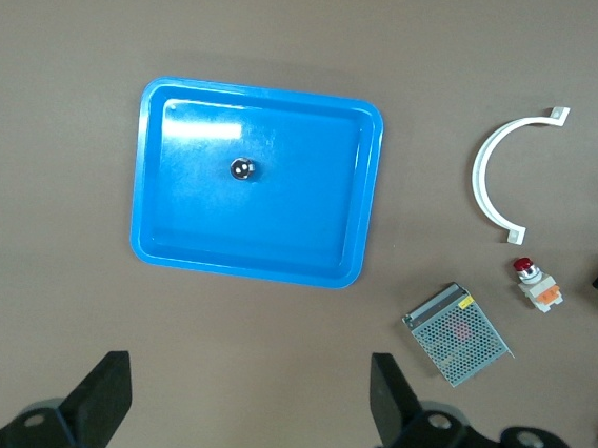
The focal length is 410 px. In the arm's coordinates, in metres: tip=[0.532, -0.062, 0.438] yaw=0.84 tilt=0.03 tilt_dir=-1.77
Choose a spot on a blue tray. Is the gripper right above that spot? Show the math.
Blue tray: at (280, 214)
Where the gripper would land: (276, 232)
Error right in the image ≈ 0.007 m
Error up in the image ≈ 0.028 m
Image right, in the arm's axes = (cos(yaw), sin(yaw)) = (cos(0.84), sin(0.84)) = (0.667, 0.745)
Image up, in the arm's axes = (-sin(yaw), cos(yaw)) = (-0.745, 0.667)
Move = error right · image right + error up · image up = 0.007 · (0.667, 0.745) + 0.028 · (-0.745, 0.667) = (-0.016, 0.024) m
Target = tip + move = (0.532, -0.062) + (-0.016, 0.024) = (0.516, -0.038) m
Length of the move = √((-0.016)² + 0.024²) = 0.029 m
Lined up (within 0.02 m)? 0.029 ≥ 0.02, so no
